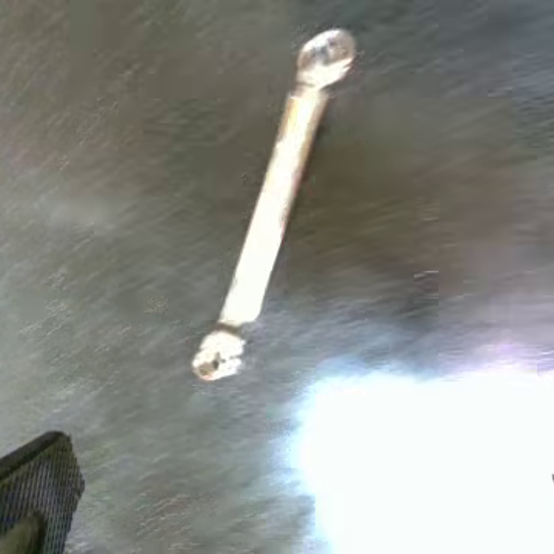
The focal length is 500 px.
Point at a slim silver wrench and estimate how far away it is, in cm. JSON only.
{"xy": [266, 216], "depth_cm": 27.9}
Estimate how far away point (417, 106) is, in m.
0.264
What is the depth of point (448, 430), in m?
0.260
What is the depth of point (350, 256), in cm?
27.1
